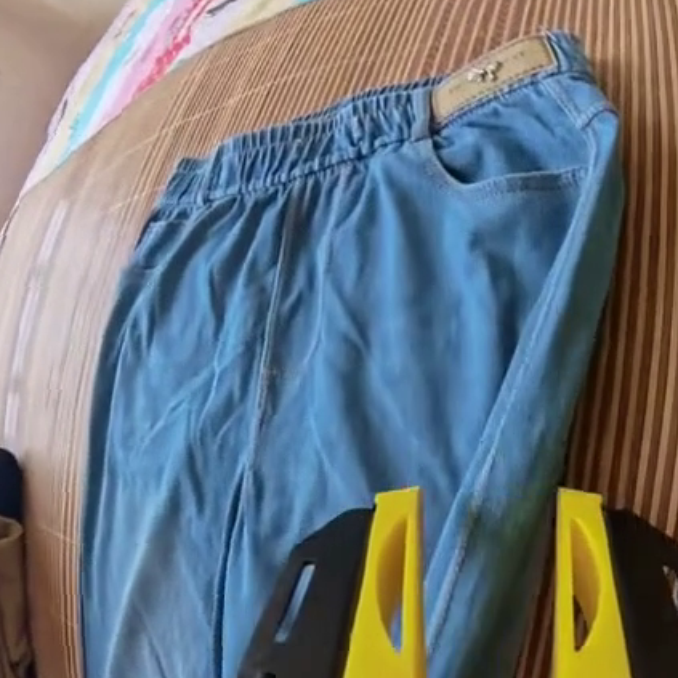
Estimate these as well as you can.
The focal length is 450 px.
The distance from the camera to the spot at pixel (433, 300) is 23.2 centimeters.
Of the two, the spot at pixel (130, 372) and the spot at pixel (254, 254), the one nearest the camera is the spot at pixel (254, 254).
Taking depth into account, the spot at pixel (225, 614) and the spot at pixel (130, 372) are 22.2 centimeters apart.
